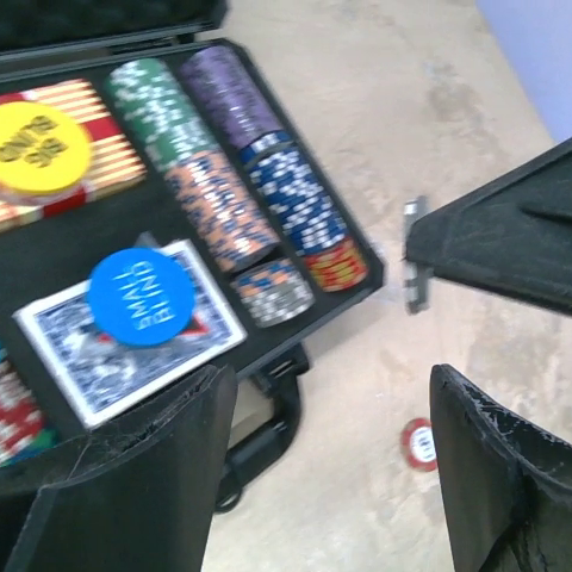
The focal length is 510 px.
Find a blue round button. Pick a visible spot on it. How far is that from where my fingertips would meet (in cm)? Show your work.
Where the fingertips would meet: pixel (329, 377), depth ≈ 14.8 cm
Blue round button: pixel (141, 297), depth ≈ 24.8 cm
Ahead = object depth - fingertip depth = 24.8 - 14.8 = 10.0 cm
Right of the fingertips ≈ -9.7 cm
Down from the fingertips ≈ -2.2 cm
Distance = √(ahead² + right² + down²) = √(10.0² + (-9.7)² + (-2.2)²) = 14.1 cm
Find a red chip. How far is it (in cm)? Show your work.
Location: (420, 443)
Edges: (413, 419), (422, 471)
Size in pixels = √((422 - 413)² + (471 - 419)²) = 53 px
Real size ≈ 3.8 cm
Distance = focal length · real size / size in pixels = 510 · 3.8 / 53 = 36.6 cm
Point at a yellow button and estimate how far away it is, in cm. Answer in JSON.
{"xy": [31, 149], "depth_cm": 24.4}
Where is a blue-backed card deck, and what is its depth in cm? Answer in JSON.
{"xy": [82, 358], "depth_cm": 24.0}
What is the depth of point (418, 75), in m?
0.54
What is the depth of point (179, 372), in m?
0.26
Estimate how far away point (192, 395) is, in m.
0.11
